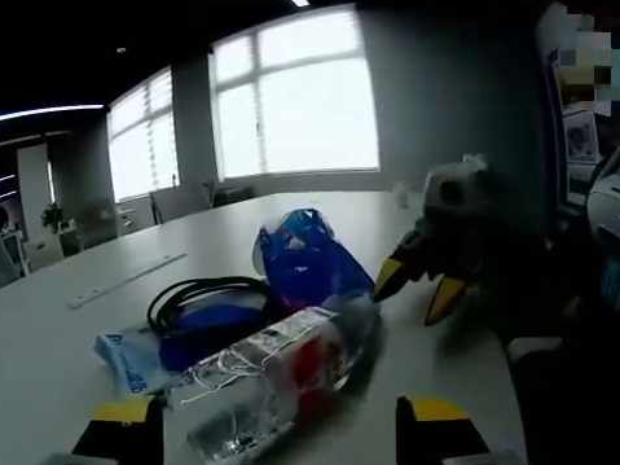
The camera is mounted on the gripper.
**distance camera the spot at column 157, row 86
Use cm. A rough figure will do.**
Relative to the camera, the spot at column 157, row 86 sits at a depth of 310 cm.

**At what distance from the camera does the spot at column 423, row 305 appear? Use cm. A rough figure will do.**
The spot at column 423, row 305 appears at a camera distance of 29 cm.

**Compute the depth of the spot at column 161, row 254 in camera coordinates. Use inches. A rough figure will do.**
The camera is separated from the spot at column 161, row 254 by 23 in.

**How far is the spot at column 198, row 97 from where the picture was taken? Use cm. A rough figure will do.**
The distance from the camera to the spot at column 198, row 97 is 284 cm.

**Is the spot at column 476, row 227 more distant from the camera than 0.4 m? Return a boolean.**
False

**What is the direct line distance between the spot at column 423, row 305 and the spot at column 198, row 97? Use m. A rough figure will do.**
The real-world distance between the spot at column 423, row 305 and the spot at column 198, row 97 is approximately 3.41 m.

